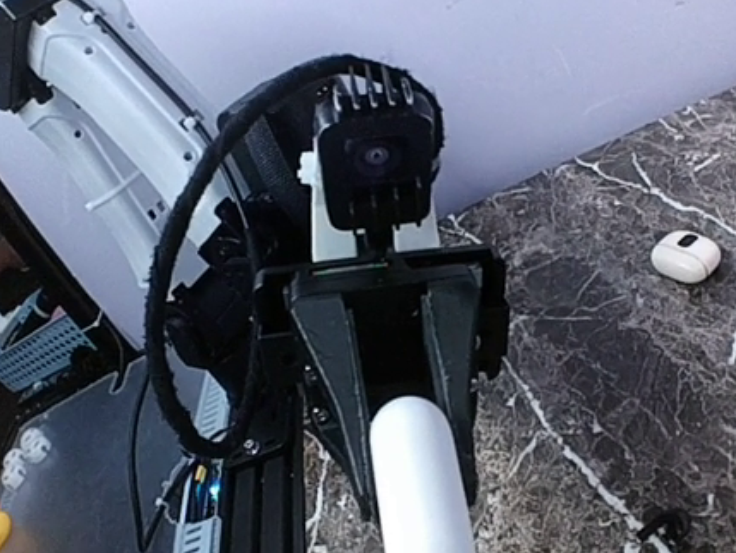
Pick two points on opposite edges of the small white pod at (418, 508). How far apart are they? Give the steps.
Physical size ≈ 2.3 cm
Endpoints: (380, 514), (465, 501)
Apparent size = sqrt((465 - 380)^2 + (514 - 501)^2) = 86 px
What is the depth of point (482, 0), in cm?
58.8
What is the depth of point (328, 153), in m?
0.17
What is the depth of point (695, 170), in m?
0.53
